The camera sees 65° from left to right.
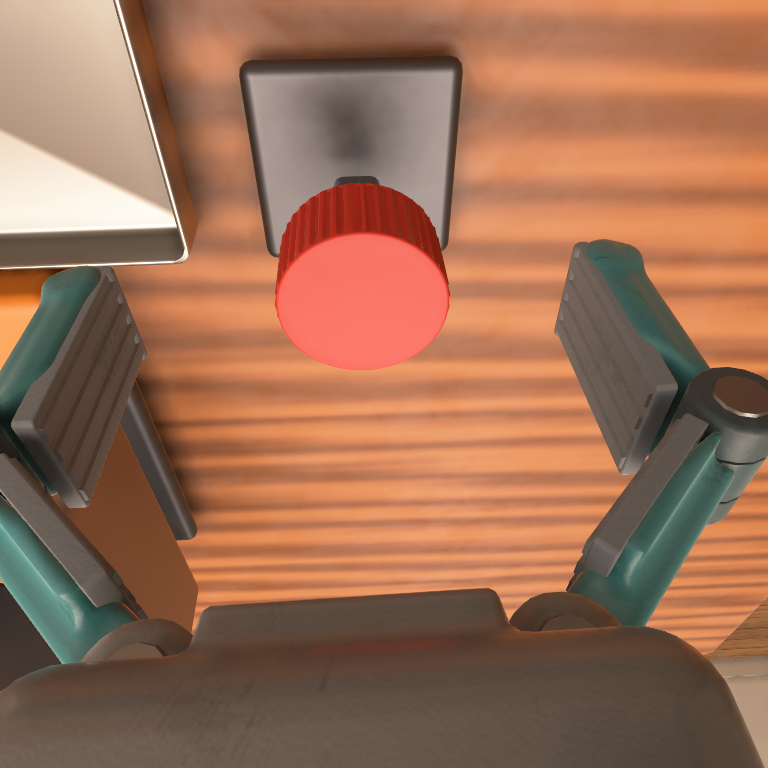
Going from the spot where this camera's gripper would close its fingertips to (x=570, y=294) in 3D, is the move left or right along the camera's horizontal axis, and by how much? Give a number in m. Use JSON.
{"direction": "right", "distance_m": 0.048}

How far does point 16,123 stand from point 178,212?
80 mm

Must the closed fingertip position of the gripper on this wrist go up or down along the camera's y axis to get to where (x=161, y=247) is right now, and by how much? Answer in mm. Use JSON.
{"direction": "up", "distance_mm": 49}

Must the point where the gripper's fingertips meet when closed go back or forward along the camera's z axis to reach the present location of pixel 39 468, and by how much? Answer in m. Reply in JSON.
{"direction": "back", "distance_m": 0.027}

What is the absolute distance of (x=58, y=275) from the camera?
12.1 cm

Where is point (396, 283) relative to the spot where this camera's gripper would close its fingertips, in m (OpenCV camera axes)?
(0.012, -0.014, 0.066)

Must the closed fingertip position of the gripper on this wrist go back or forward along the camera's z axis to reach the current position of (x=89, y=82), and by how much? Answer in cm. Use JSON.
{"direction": "forward", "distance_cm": 12.3}

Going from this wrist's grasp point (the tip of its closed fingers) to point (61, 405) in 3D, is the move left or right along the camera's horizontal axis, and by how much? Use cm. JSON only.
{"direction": "left", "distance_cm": 4.7}

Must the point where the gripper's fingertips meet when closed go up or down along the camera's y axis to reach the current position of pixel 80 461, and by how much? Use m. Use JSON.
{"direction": "down", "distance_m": 0.033}

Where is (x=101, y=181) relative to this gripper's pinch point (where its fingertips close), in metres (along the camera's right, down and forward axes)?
(-0.129, -0.078, 0.155)

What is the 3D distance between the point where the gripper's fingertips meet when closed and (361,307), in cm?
7.3

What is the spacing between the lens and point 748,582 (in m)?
0.659

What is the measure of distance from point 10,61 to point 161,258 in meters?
0.097

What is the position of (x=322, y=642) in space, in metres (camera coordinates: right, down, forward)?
(-0.006, 0.025, 0.059)

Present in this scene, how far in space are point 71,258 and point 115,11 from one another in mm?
112

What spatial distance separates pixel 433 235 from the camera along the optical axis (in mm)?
211

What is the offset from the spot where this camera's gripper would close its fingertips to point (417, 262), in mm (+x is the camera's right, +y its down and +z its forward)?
(19, -20, 61)

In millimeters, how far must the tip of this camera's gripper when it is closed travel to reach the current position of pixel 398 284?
69

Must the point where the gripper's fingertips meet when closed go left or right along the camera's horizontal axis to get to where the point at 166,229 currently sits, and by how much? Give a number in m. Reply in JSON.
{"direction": "left", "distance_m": 0.104}

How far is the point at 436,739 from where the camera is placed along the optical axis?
0.049m
